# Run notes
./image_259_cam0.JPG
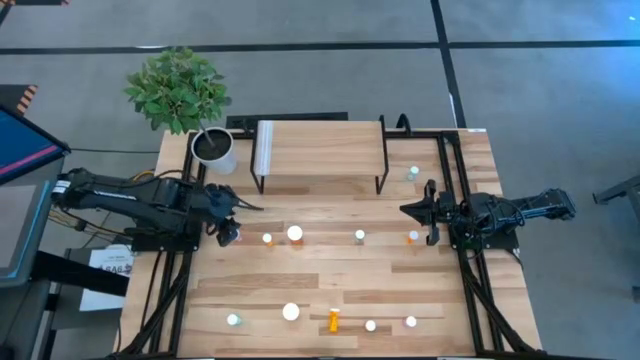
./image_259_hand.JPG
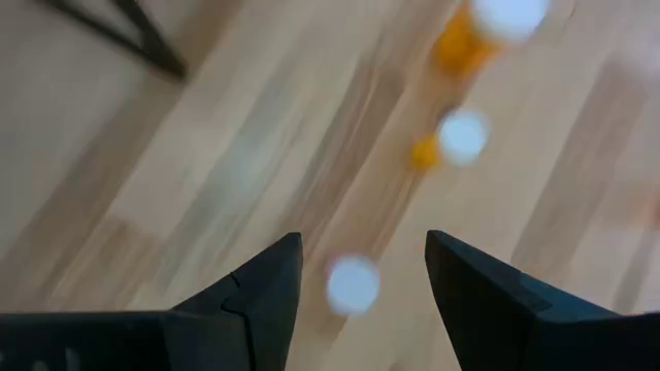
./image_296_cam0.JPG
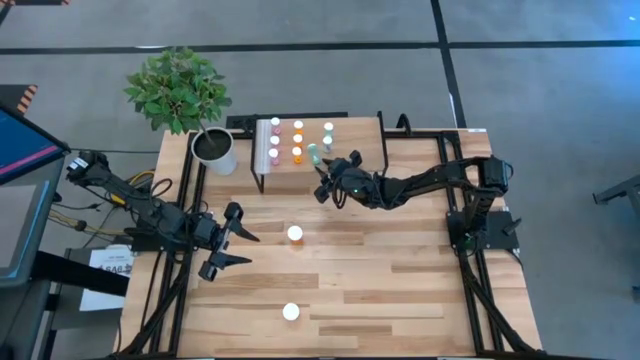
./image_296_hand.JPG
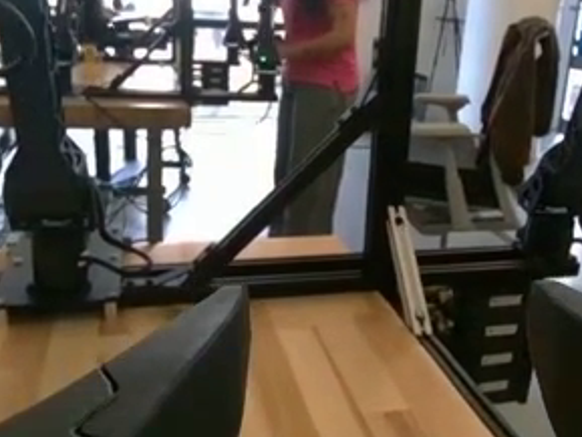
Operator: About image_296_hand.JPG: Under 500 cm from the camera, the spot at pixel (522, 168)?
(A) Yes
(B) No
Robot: (A) Yes
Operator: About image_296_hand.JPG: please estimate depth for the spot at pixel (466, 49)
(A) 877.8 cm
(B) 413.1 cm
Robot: (B) 413.1 cm
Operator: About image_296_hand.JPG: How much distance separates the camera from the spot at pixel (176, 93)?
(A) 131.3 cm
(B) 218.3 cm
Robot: (B) 218.3 cm
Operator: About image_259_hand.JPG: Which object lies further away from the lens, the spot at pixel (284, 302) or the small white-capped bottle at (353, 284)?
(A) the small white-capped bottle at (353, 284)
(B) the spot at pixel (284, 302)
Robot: (A) the small white-capped bottle at (353, 284)
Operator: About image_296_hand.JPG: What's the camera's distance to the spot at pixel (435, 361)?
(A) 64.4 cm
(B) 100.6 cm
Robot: (A) 64.4 cm
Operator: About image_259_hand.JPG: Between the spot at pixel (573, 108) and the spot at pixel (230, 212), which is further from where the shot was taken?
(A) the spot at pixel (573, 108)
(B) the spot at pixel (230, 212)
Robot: (A) the spot at pixel (573, 108)
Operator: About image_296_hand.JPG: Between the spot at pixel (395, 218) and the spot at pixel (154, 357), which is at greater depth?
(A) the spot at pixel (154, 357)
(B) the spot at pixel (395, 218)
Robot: (B) the spot at pixel (395, 218)
